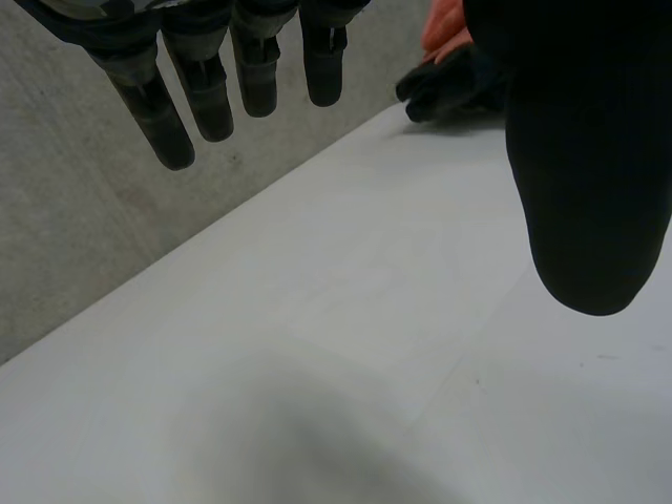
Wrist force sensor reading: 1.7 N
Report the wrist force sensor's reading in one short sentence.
The wrist force sensor reads 1.7 N.

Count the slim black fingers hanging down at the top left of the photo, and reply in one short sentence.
There are four slim black fingers at the top left.

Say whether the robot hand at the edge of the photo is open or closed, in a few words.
It is open.

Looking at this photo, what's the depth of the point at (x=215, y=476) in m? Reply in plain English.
The range from the camera to the point at (x=215, y=476) is 0.269 m.

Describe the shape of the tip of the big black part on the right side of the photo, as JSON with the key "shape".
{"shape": "rounded"}

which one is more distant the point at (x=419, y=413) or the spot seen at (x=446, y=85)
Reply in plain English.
Seen from the camera, of the point at (x=419, y=413) and the spot seen at (x=446, y=85) the further one is the spot seen at (x=446, y=85).

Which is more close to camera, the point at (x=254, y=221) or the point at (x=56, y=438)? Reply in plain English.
From the camera's viewpoint, the closer of the point at (x=254, y=221) and the point at (x=56, y=438) is the point at (x=56, y=438).

